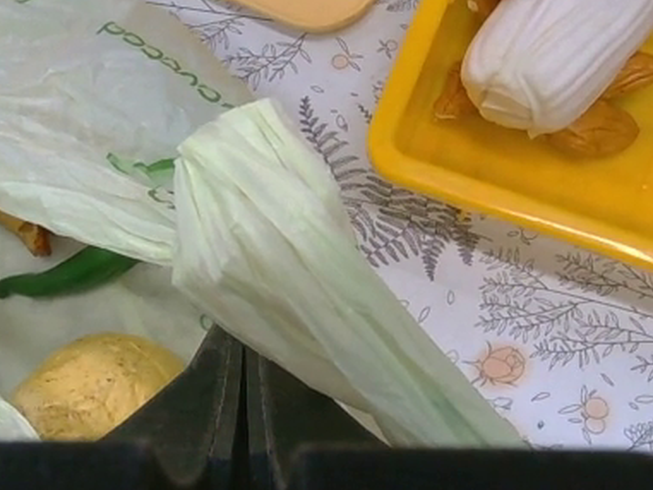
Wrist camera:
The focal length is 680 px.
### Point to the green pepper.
(67, 273)

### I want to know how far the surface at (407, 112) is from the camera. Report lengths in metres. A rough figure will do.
0.29

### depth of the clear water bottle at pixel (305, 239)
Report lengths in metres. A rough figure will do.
No clear water bottle in view.

